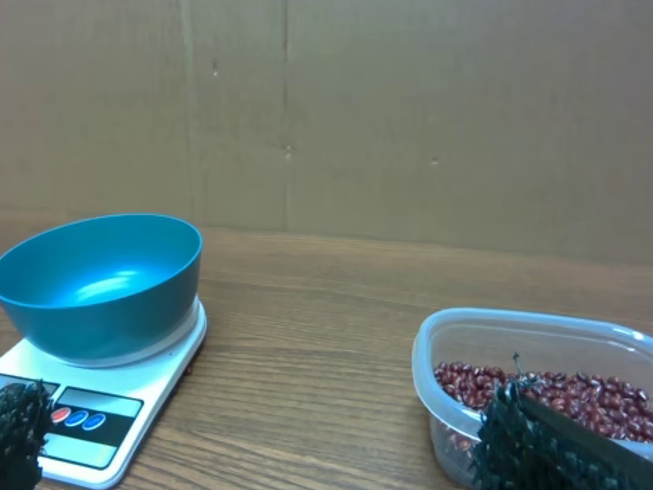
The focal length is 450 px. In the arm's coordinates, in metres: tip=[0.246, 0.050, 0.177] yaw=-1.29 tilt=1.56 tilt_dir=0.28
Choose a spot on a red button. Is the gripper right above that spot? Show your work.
Red button: at (61, 412)
Where the gripper would land: below the picture
Gap right in the picture ≈ -0.153 m
Gap up in the picture ≈ 0.168 m
Picture right, in the arm's axes = (cos(yaw), sin(yaw)) = (cos(-1.29), sin(-1.29)) = (0.277, -0.961)
Picture up, in the arm's axes = (-sin(yaw), cos(yaw)) = (0.961, 0.277)
Move = gap right · picture right + gap up · picture up = -0.153 · (0.277, -0.961) + 0.168 · (0.961, 0.277) = (0.119, 0.194) m
Target = tip + move = (0.246, 0.050) + (0.119, 0.194) = (0.365, 0.244) m
Length of the move = √(0.119² + 0.194²) = 0.228 m
Lined up (within 0.02 m)? 0.228 ≥ 0.02, so no
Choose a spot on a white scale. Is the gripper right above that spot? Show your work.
White scale: at (111, 399)
Where the gripper would land: below the picture
Gap right in the picture ≈ -0.120 m
Gap up in the picture ≈ 0.178 m
Picture right, in the arm's axes = (cos(yaw), sin(yaw)) = (cos(-1.29), sin(-1.29)) = (0.277, -0.961)
Picture up, in the arm's axes = (-sin(yaw), cos(yaw)) = (0.961, 0.277)
Move = gap right · picture right + gap up · picture up = -0.120 · (0.277, -0.961) + 0.178 · (0.961, 0.277) = (0.138, 0.165) m
Target = tip + move = (0.246, 0.050) + (0.138, 0.165) = (0.384, 0.215) m
Length of the move = √(0.138² + 0.165²) = 0.215 m
Lined up (within 0.02 m)? 0.215 ≥ 0.02, so no
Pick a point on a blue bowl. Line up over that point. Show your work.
Blue bowl: at (93, 285)
Where the gripper would land: below the picture
Gap right in the picture ≈ -0.174 m
Gap up in the picture ≈ 0.303 m
Picture right, in the arm's axes = (cos(yaw), sin(yaw)) = (cos(-1.29), sin(-1.29)) = (0.277, -0.961)
Picture up, in the arm's axes = (-sin(yaw), cos(yaw)) = (0.961, 0.277)
Move = gap right · picture right + gap up · picture up = -0.174 · (0.277, -0.961) + 0.303 · (0.961, 0.277) = (0.243, 0.251) m
Target = tip + move = (0.246, 0.050) + (0.243, 0.251) = (0.489, 0.301) m
Length of the move = √(0.243² + 0.251²) = 0.349 m
Lined up before the move (within 0.02 m)? 0.349 ≥ 0.02, so no
